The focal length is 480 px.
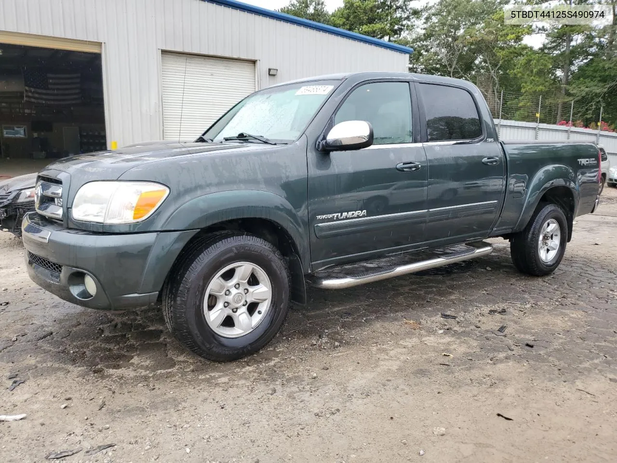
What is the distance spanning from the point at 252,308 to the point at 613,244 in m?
6.14

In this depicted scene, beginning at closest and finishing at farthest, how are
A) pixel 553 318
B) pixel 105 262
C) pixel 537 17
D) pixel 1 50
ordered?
pixel 105 262 → pixel 553 318 → pixel 1 50 → pixel 537 17

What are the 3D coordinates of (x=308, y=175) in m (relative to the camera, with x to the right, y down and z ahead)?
(0.00, -0.37, 3.14)

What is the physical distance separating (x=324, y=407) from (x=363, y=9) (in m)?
37.9

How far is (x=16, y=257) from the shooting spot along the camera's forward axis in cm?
565

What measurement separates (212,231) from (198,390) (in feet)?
3.12

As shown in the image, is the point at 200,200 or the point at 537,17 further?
the point at 537,17

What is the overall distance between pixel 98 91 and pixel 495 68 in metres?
32.3

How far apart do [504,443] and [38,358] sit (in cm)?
277

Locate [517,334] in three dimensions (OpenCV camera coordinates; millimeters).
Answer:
(1540, 762, 3500)

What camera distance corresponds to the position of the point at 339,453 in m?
2.14

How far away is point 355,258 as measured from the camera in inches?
139

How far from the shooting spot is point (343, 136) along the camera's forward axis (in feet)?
10.2

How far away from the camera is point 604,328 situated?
3633 mm

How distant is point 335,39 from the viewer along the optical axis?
1309 centimetres

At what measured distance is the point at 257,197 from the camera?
290 centimetres

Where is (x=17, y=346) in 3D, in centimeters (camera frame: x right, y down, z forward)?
(-197, 78, 321)

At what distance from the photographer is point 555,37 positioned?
109 feet

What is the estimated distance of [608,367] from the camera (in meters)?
3.00

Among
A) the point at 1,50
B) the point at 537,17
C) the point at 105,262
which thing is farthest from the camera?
the point at 537,17

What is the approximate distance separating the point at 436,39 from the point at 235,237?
41.3 meters

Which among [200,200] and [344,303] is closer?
[200,200]
